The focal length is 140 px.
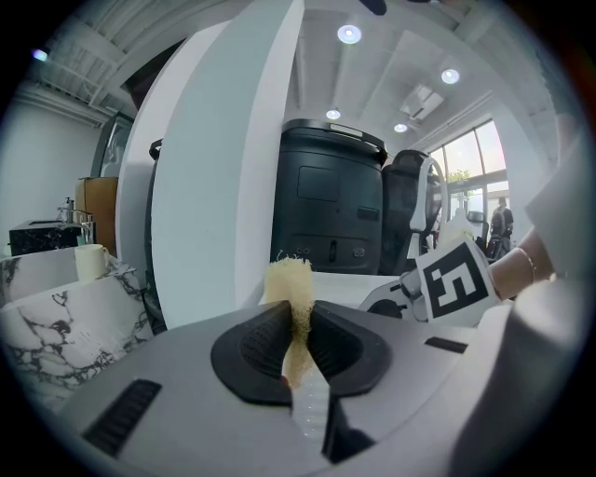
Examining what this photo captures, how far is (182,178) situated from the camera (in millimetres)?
202

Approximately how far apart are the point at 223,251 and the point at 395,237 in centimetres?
85.7

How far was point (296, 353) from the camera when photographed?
0.098m

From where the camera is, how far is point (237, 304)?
219mm

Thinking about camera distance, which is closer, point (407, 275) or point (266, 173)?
point (407, 275)

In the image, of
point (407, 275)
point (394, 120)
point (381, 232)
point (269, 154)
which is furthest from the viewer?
point (394, 120)

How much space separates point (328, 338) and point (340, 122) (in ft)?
21.387

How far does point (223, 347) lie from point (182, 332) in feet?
0.085

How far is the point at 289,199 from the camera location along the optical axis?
50.1 centimetres

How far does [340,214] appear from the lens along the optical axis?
51.5 cm

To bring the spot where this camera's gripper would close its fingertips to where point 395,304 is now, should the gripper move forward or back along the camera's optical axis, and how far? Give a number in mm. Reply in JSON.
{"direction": "forward", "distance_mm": 32}

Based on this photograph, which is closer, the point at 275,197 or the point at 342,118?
the point at 275,197

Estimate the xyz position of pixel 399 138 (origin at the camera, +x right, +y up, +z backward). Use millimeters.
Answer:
(4220, 3933, -4297)

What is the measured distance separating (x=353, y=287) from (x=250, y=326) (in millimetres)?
348

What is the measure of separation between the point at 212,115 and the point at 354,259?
0.614m

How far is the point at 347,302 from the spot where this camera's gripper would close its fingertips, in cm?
23.9

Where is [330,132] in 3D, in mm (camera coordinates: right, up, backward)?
(125, 373, -442)

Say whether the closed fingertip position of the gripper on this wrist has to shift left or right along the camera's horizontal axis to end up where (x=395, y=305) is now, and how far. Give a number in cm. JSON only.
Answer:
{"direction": "right", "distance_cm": 11.5}

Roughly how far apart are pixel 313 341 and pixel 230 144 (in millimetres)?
274

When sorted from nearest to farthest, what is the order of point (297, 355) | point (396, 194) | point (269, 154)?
point (297, 355) → point (269, 154) → point (396, 194)

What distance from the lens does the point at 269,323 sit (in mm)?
75

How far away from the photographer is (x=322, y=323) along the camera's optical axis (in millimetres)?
80

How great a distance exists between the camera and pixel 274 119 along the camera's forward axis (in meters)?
0.312

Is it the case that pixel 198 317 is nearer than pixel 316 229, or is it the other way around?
pixel 198 317

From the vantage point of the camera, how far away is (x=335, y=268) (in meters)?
0.530

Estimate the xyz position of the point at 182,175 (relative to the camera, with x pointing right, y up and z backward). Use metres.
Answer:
(-0.205, 0.106, -0.201)

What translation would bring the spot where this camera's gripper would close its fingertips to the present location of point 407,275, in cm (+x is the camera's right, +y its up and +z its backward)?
(11.4, 0.8, -1.6)
